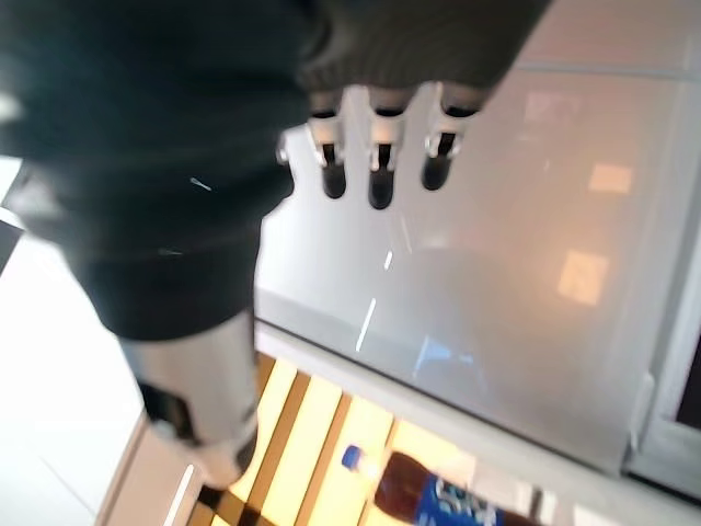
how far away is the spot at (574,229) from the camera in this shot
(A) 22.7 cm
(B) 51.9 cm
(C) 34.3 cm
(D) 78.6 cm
(C) 34.3 cm
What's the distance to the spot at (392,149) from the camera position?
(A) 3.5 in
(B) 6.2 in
(B) 6.2 in
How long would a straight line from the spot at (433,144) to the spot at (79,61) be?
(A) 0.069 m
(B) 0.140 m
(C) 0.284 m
(B) 0.140 m
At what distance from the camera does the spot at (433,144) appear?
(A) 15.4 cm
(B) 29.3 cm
(A) 15.4 cm
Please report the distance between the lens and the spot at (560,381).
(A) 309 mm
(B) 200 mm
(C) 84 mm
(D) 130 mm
(A) 309 mm
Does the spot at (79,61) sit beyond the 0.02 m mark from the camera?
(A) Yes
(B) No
(A) Yes
